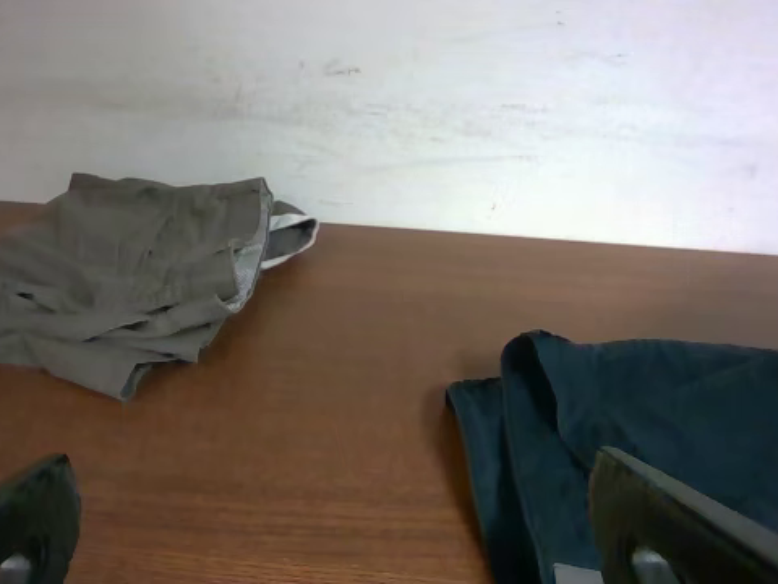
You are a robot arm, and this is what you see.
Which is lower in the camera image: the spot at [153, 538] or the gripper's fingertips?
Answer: the spot at [153, 538]
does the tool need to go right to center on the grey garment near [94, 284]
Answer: no
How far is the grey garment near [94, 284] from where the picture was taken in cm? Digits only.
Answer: 41.3
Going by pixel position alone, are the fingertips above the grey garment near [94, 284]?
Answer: no
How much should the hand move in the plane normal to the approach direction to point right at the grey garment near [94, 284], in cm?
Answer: 19.1 left; 10.3 down
